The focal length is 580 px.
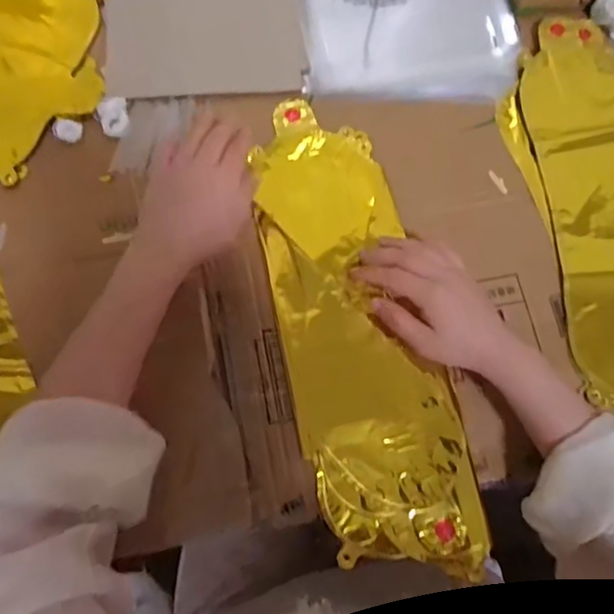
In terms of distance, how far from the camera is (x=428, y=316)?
1.478 ft

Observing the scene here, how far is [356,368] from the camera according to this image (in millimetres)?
502

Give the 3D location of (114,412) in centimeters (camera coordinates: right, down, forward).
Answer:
(-13.1, 7.2, 39.5)

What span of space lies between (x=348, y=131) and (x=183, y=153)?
177mm

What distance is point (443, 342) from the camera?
449mm

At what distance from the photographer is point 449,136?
623mm

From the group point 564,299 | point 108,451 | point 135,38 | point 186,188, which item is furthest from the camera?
point 135,38

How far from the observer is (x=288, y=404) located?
1.625 feet

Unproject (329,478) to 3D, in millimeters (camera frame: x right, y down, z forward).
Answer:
(18, 142, 478)

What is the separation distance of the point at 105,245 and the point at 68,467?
0.231 metres

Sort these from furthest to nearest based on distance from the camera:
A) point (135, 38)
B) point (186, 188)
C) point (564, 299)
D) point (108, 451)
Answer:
1. point (135, 38)
2. point (564, 299)
3. point (186, 188)
4. point (108, 451)

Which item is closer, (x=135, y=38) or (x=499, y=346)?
(x=499, y=346)

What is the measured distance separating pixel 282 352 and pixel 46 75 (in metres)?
0.367

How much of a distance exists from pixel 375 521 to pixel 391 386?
0.110 metres

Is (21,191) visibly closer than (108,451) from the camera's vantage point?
No

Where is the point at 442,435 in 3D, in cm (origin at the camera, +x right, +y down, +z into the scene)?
(11.5, 10.9, 49.1)

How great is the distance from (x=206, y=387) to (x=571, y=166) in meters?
0.403

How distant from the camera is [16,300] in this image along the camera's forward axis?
1.669ft

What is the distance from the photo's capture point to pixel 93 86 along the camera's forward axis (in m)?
0.576

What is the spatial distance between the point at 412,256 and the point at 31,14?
47.8 cm

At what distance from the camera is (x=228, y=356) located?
50.7cm

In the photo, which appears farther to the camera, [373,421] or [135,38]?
[135,38]

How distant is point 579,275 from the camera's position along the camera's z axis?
1.744 ft
